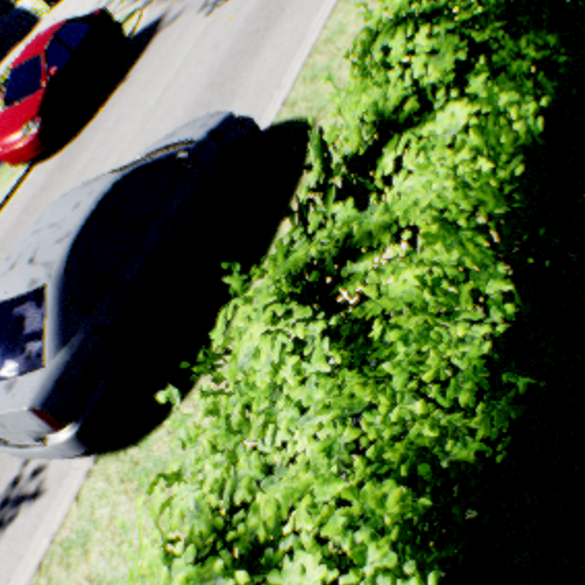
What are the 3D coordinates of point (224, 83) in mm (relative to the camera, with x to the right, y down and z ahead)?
(-1193, -3604, 12375)

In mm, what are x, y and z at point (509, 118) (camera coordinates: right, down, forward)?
(1031, -796, 3228)

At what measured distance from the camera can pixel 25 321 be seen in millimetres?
6373

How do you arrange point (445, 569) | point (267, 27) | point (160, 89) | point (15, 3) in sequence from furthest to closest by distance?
point (15, 3) → point (160, 89) → point (267, 27) → point (445, 569)

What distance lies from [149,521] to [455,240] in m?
4.07

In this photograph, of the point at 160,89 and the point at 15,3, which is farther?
the point at 15,3

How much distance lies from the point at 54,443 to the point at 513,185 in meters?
4.85

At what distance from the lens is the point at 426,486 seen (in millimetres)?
2094

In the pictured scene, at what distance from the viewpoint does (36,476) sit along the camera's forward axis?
7284 millimetres

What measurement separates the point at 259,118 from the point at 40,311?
207 inches

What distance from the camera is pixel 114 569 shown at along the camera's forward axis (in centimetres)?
535

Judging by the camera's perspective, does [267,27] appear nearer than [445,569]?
No

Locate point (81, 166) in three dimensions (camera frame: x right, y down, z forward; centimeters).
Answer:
(-435, -249, 1429)

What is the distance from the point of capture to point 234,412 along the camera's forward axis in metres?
2.76

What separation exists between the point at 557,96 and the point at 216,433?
252 cm

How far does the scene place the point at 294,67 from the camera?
10.9 meters

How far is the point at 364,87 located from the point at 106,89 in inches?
586

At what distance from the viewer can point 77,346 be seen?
619 cm

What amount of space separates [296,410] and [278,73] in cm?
939

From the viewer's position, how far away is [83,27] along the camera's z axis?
57.5 ft

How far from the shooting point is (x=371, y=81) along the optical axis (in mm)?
4074

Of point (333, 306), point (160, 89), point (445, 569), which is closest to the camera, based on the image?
point (445, 569)
